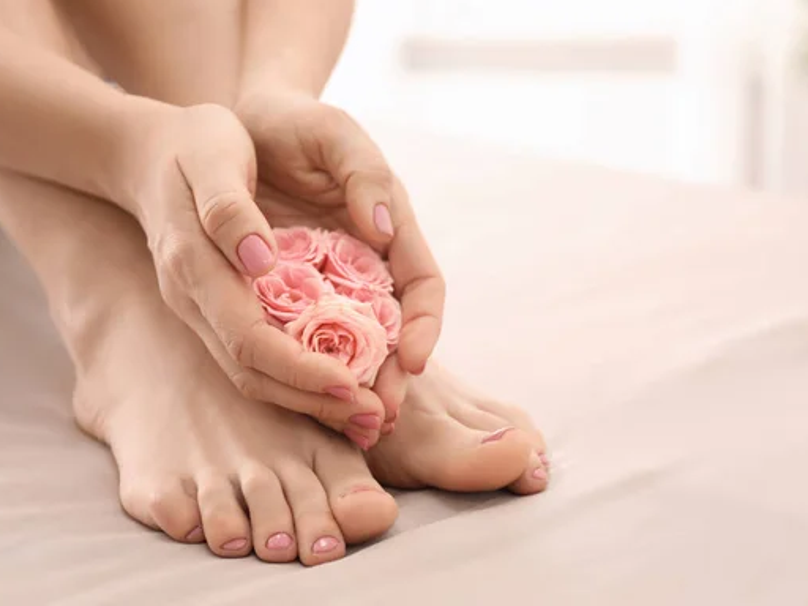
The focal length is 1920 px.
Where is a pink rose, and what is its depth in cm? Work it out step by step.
Pixel: (343, 335)
Endpoints: (305, 311), (384, 359)
Size in pixels = sqrt((384 - 305)**2 + (359 - 311)**2) = 92 px
Physical size ~ 4.2 cm
Distance = focal length * physical size / size in pixels = 1920 * 4.2 / 92 = 87.7 cm
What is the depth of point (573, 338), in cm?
106.7
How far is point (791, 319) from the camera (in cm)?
107.5
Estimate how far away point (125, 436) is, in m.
0.928
